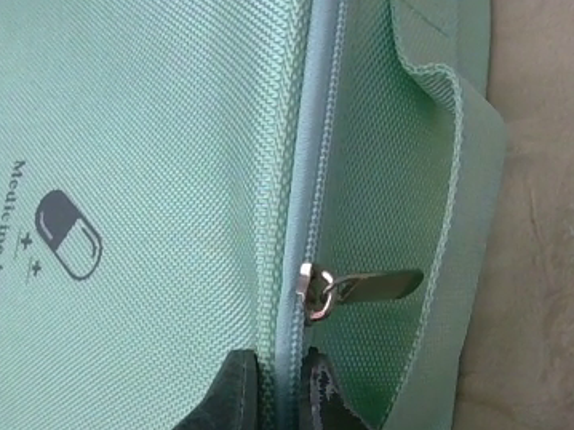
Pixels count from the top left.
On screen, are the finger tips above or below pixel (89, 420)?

above

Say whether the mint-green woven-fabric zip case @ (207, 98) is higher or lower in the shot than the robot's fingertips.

higher

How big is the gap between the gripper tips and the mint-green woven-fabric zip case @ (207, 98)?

2.7 in

